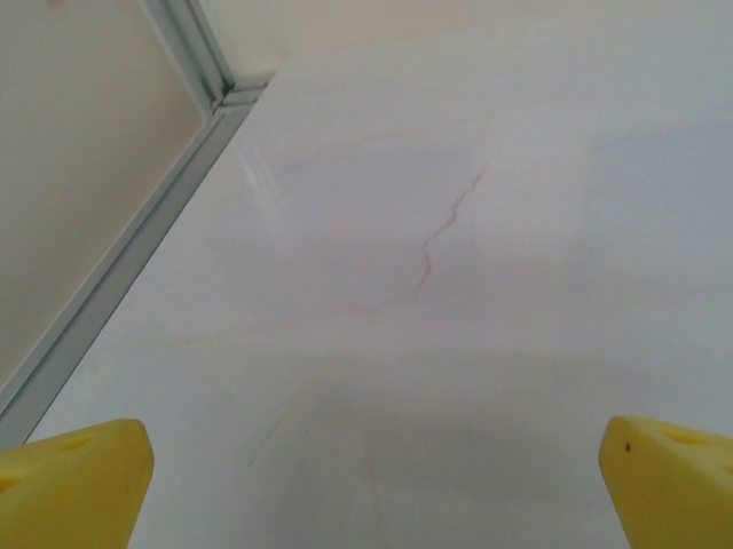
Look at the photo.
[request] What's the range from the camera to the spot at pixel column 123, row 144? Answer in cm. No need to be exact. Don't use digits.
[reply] forty centimetres
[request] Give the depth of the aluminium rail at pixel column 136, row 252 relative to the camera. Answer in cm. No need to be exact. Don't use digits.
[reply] thirty-three centimetres
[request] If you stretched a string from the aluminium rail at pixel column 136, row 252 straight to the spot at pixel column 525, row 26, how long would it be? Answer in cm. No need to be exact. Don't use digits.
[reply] thirty-seven centimetres
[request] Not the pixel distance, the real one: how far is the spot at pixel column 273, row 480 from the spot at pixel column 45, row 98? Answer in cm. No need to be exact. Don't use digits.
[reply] thirty-three centimetres
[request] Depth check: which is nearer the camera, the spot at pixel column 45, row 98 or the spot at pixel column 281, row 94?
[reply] the spot at pixel column 45, row 98
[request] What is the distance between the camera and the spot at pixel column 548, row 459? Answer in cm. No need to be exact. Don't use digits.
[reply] sixteen centimetres
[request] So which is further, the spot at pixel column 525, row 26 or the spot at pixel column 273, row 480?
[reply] the spot at pixel column 525, row 26
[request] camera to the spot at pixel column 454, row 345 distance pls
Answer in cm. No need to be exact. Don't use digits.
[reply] twenty centimetres
